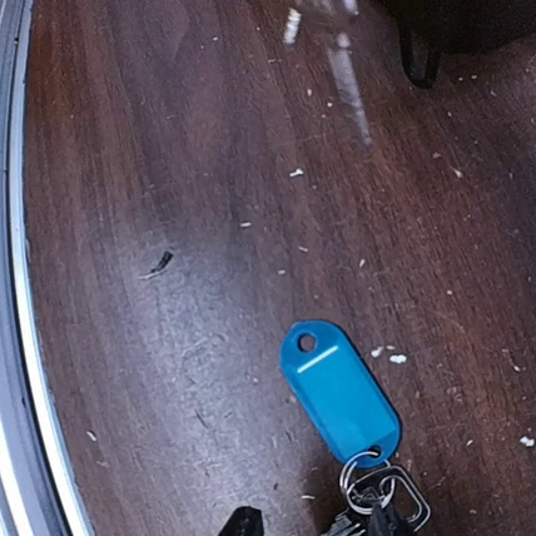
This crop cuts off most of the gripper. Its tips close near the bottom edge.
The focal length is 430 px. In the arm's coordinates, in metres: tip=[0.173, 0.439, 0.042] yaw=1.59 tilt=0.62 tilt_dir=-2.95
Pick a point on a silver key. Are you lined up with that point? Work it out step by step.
Silver key: pixel (348, 529)
Spot straight below the gripper: (326, 495)
Offset right in the picture ≈ 0.007 m
Offset up in the picture ≈ -0.011 m
Picture right, in the arm's axes = (cos(yaw), sin(yaw)) = (cos(1.59), sin(1.59)) = (-0.019, 1.000)
Picture up, in the arm's axes = (-sin(yaw), cos(yaw)) = (-1.000, -0.019)
Move = offset right · picture right + offset up · picture up = 0.007 · (-0.019, 1.000) + (-0.011) · (-1.000, -0.019) = (0.011, 0.007) m
New position = tip + move = (0.173, 0.439) + (0.011, 0.007) = (0.184, 0.446) m
Length of the move = √(0.011² + 0.007²) = 0.013 m
Lined up (within 0.02 m)? 0.013 < 0.02, so yes
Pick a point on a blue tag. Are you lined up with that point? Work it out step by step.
Blue tag: pixel (341, 395)
Spot straight below the gripper: (326, 495)
Offset right in the picture ≈ 0.005 m
Offset up in the picture ≈ 0.032 m
Picture right, in the arm's axes = (cos(yaw), sin(yaw)) = (cos(1.59), sin(1.59)) = (-0.019, 1.000)
Picture up, in the arm's axes = (-sin(yaw), cos(yaw)) = (-1.000, -0.019)
Move = offset right · picture right + offset up · picture up = 0.005 · (-0.019, 1.000) + 0.032 · (-1.000, -0.019) = (-0.032, 0.004) m
New position = tip + move = (0.173, 0.439) + (-0.032, 0.004) = (0.141, 0.443) m
Length of the move = √((-0.032)² + 0.004²) = 0.032 m
Lined up (within 0.02 m)? 0.032 ≥ 0.02, so no
